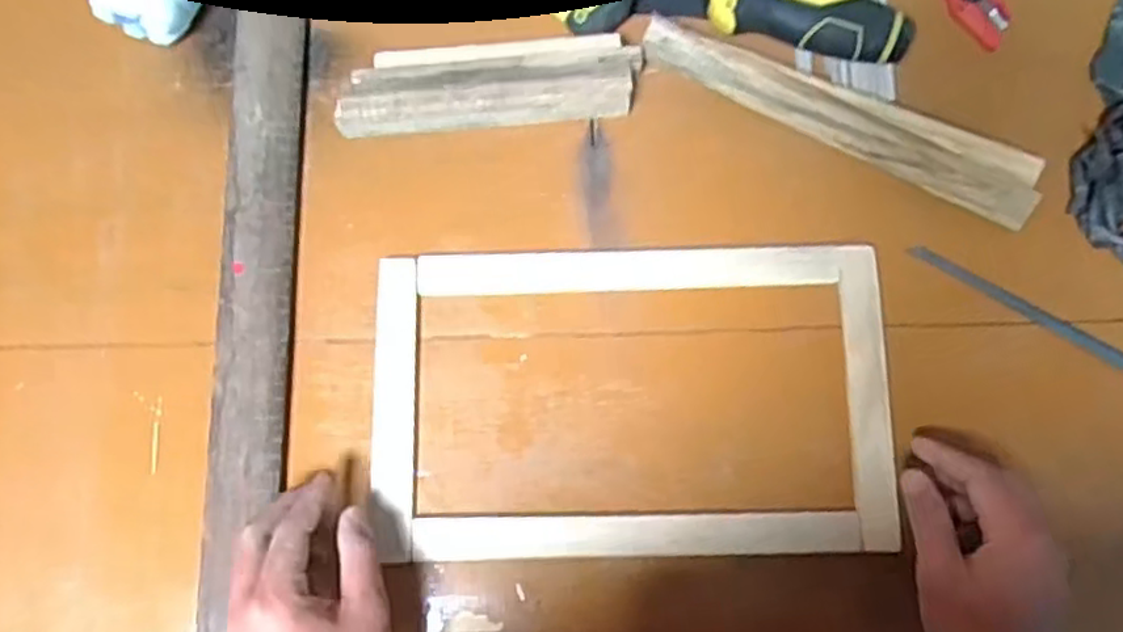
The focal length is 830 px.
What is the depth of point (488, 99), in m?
0.58
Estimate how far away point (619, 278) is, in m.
0.56
